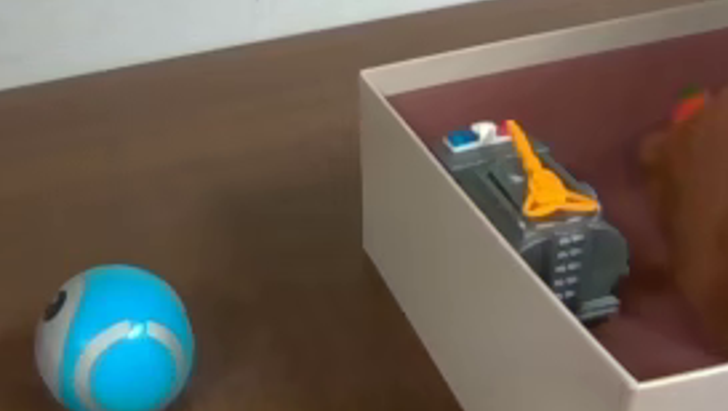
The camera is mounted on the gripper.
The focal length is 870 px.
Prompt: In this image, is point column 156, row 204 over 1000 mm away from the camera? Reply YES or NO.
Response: NO

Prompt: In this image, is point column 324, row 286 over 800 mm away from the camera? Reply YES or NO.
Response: NO

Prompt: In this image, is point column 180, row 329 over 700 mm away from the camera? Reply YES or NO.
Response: NO

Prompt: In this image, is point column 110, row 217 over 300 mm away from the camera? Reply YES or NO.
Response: YES

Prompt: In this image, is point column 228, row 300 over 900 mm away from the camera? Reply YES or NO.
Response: NO

